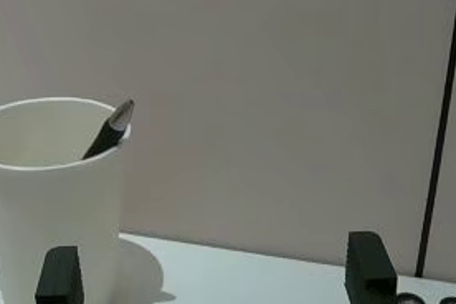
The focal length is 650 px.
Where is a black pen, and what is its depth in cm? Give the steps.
Location: (116, 123)
Edge pixels: (98, 154), (131, 100)
Span in the image = √((131 - 98)² + (154 - 100)²) = 63 px
Real span ≈ 3.2 cm
Distance = focal length · real span / span in the image = 650 · 3.2 / 63 = 33.0 cm
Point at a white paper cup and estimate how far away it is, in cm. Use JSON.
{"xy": [43, 197], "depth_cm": 31.5}
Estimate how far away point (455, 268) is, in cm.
40.5
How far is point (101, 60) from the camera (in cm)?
41.8
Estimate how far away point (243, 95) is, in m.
0.403
